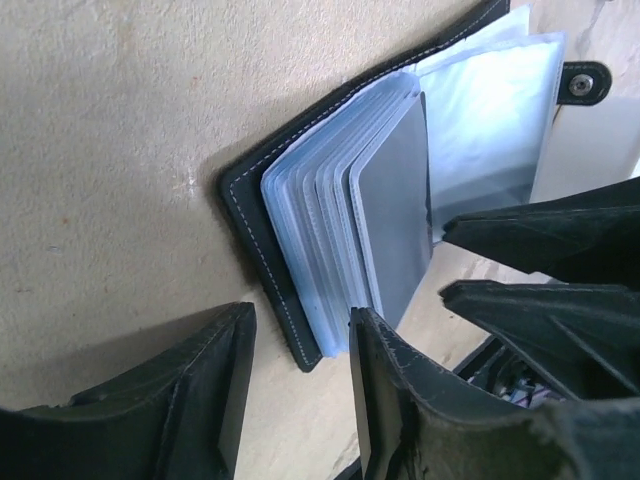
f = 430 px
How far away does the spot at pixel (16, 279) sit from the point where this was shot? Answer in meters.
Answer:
0.097m
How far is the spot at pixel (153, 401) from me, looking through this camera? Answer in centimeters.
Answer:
7.0cm
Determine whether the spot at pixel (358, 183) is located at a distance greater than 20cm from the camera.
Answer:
No
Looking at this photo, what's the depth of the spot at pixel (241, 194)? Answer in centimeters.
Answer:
12.4cm
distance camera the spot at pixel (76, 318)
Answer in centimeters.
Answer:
11.0cm
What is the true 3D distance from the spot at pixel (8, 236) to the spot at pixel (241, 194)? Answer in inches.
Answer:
2.2in
